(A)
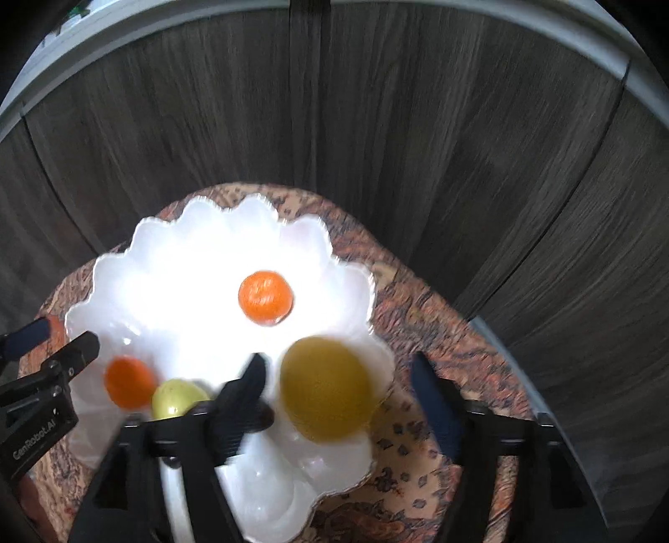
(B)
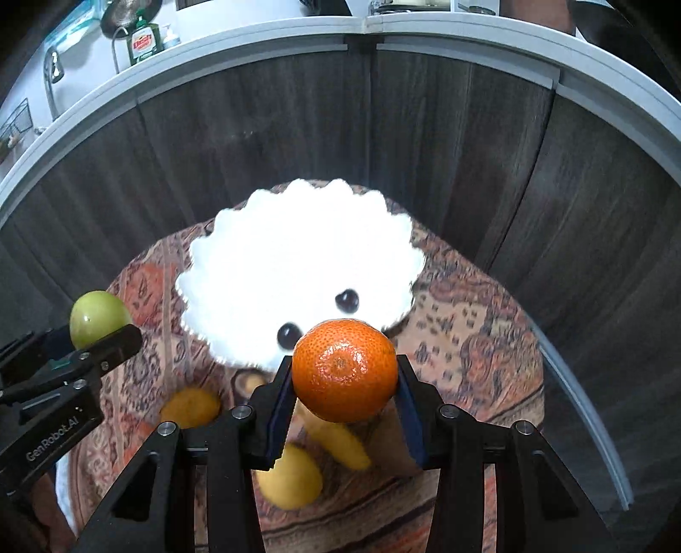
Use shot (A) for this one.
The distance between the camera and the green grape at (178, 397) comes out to 5.4 in.
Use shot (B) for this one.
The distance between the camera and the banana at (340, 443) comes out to 8.0 in.
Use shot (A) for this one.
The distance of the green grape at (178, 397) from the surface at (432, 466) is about 7.7 in.
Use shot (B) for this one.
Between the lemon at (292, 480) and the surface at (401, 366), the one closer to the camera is the surface at (401, 366).
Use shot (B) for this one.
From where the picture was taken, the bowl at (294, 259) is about 14.1 in away.
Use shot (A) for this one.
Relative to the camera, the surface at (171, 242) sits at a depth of 8.4 in.
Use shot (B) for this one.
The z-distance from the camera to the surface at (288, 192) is 14.5 in.
